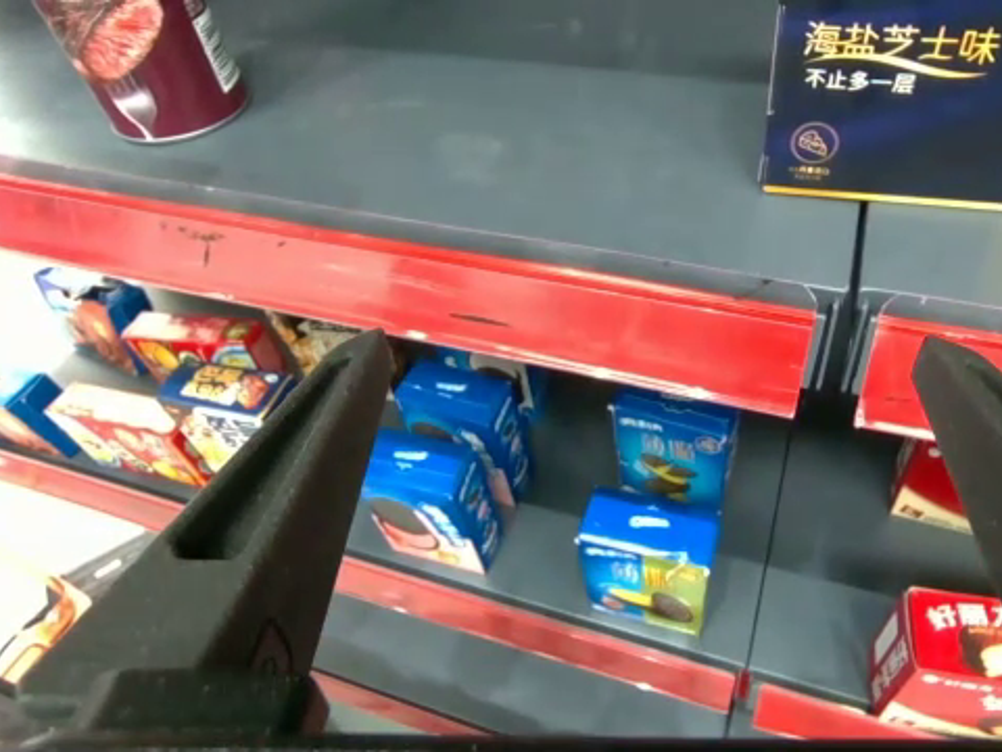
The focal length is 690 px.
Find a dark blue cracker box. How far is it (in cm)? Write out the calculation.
Pixel: (646, 542)
Opposite edges: (577, 543), (708, 574)
Size in the image = sqrt((708 - 577)^2 + (574 - 543)^2) = 135 px
Real size ≈ 9.5 cm
Depth = focal length * real size / size in the image = 690 * 9.5 / 135 = 48.6 cm
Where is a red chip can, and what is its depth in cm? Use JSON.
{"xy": [155, 63], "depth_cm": 30.8}
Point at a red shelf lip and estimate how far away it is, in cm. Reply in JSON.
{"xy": [692, 343], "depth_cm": 26.0}
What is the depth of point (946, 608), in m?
0.462
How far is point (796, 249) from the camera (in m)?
0.259
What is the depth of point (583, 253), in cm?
26.6
